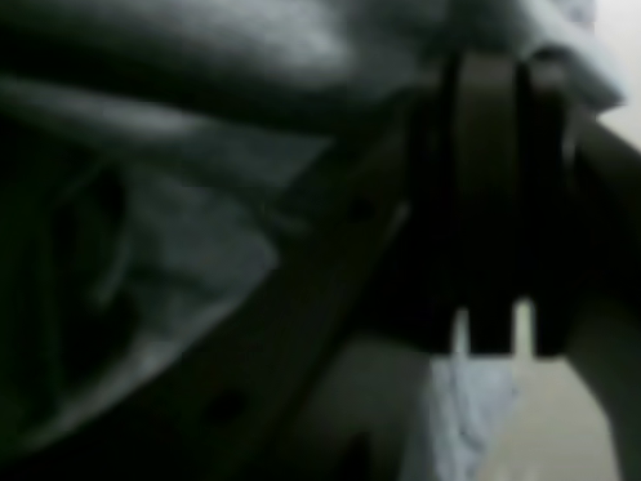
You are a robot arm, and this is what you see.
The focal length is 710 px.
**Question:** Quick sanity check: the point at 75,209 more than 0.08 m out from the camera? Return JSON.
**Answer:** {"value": true}

